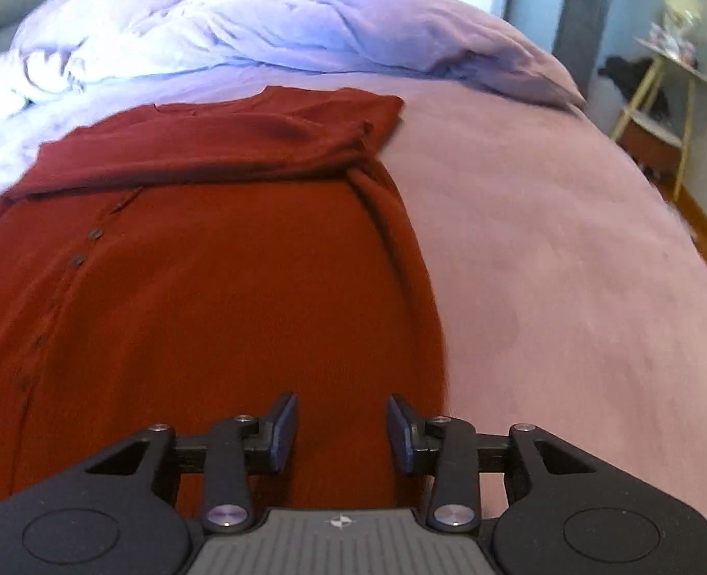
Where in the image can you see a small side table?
(665,87)

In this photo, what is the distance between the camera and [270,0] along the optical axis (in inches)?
22.47

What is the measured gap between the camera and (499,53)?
46.6cm

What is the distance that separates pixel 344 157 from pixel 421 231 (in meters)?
0.09

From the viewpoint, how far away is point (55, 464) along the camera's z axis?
13.0cm

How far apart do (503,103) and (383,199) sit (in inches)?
13.96

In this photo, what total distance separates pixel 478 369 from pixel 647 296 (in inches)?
6.31

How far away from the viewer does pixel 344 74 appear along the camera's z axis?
21.28 inches

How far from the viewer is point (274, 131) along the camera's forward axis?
0.34 meters

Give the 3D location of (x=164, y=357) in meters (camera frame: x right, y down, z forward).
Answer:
(-0.092, 0.033, 0.170)

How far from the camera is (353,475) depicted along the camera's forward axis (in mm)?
135

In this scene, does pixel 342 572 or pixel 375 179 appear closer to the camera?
pixel 342 572

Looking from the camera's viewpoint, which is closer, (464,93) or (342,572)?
(342,572)

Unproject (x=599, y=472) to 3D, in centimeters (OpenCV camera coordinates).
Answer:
(5.1, 3.7, 6.0)

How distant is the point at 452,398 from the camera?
0.531 feet

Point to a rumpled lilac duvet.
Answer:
[257, 25]

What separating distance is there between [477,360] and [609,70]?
2.29 metres

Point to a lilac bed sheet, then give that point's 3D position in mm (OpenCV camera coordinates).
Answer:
(566, 282), at (136, -5, 219)

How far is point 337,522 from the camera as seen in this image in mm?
53

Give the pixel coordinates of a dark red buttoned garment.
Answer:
(212, 273)

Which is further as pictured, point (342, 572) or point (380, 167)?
point (380, 167)
